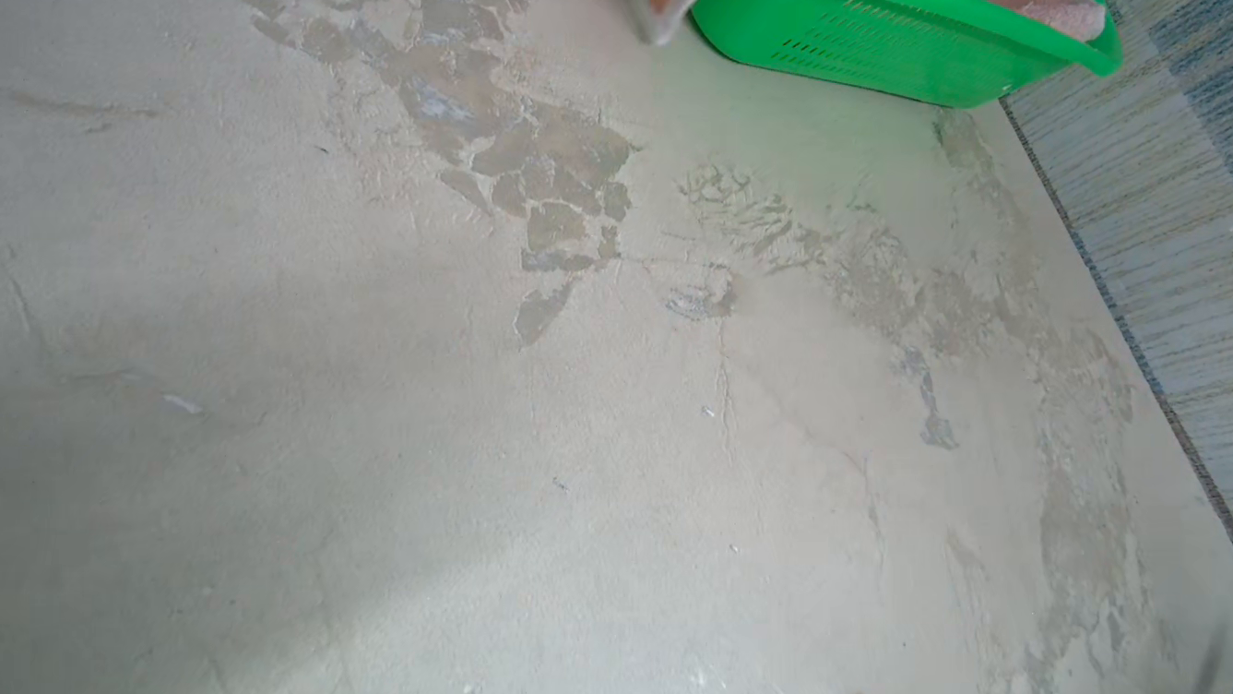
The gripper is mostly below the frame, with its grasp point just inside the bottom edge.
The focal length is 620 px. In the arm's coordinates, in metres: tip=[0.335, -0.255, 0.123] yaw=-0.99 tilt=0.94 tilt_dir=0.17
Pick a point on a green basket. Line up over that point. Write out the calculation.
Green basket: at (812, 10)
Going straight down, the gripper lands at: (426, 641)
Error right in the image ≈ 0.155 m
Error up in the image ≈ 0.267 m
Image right, in the arm's axes = (cos(yaw), sin(yaw)) = (cos(-0.99), sin(-0.99)) = (0.549, -0.836)
Image up, in the arm's axes = (-sin(yaw), cos(yaw)) = (0.836, 0.549)
Move = error right × image right + error up × image up = 0.155 × (0.549, -0.836) + 0.267 × (0.836, 0.549) = (0.308, 0.017) m
Target = tip + move = (0.335, -0.255) + (0.308, 0.017) = (0.643, -0.238) m
Length of the move = √(0.308² + 0.017²) = 0.308 m
Lined up before the move (within 0.02 m)? 0.308 ≥ 0.02, so no
